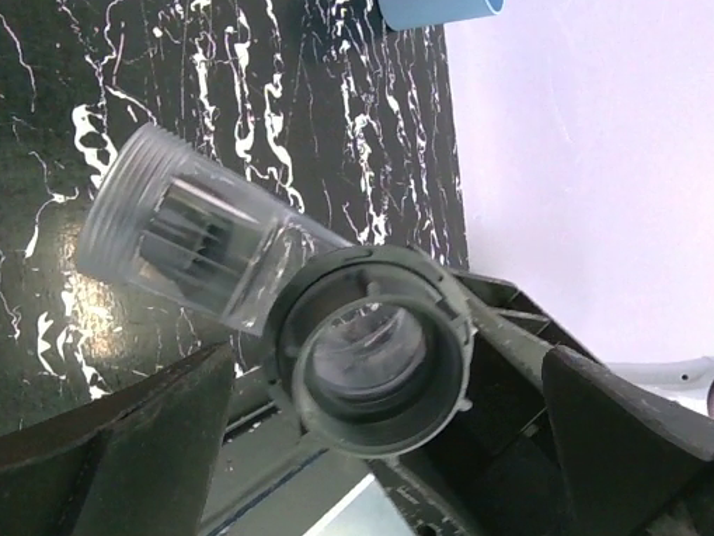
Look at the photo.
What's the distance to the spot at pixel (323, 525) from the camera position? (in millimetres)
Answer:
510 millimetres
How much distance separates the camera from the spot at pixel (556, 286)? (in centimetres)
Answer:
82.1 centimetres
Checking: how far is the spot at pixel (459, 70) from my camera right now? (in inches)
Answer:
32.3 inches
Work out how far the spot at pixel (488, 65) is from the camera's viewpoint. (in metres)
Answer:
0.818 metres
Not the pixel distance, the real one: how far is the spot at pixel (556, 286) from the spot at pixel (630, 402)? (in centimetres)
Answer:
77.2 centimetres
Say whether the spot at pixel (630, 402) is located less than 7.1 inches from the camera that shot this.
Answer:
Yes
